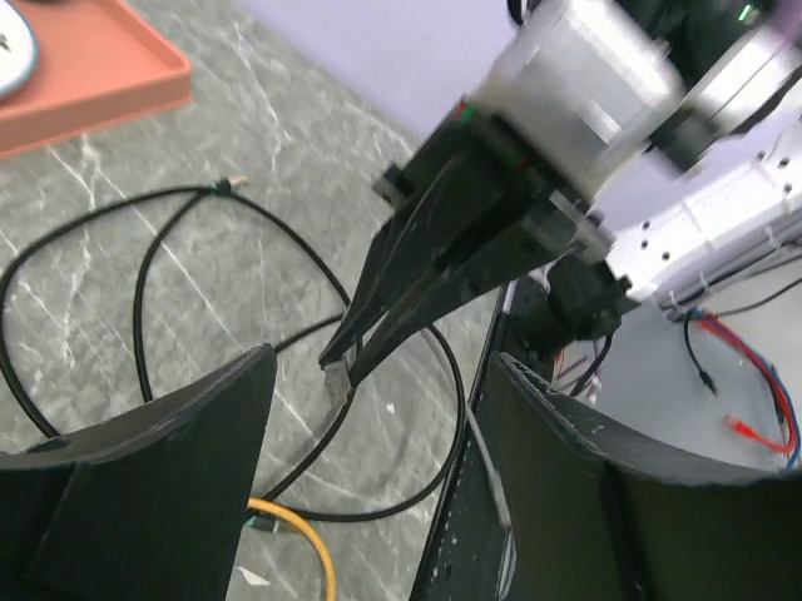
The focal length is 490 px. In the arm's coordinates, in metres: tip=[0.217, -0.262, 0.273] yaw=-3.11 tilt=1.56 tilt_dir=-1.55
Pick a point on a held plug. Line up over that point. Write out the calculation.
Held plug: pixel (338, 376)
Where the gripper would land: (220, 542)
Offset right in the image ≈ 0.012 m
Offset up in the image ≈ 0.036 m
Image right, in the arm's axes = (cos(yaw), sin(yaw)) = (cos(-3.11), sin(-3.11)) = (-1.000, -0.032)
Image up, in the arm's axes = (-sin(yaw), cos(yaw)) = (0.032, -1.000)
Move = offset right * image right + offset up * image up = 0.012 * (-1.000, -0.032) + 0.036 * (0.032, -1.000) = (-0.011, -0.036) m
Target = tip + move = (0.217, -0.262) + (-0.011, -0.036) = (0.206, -0.298) m
Distance to move = sqrt((-0.011)^2 + (-0.036)^2) = 0.038 m
Lined up before moving (within 0.02 m)? 0.038 >= 0.02, so no
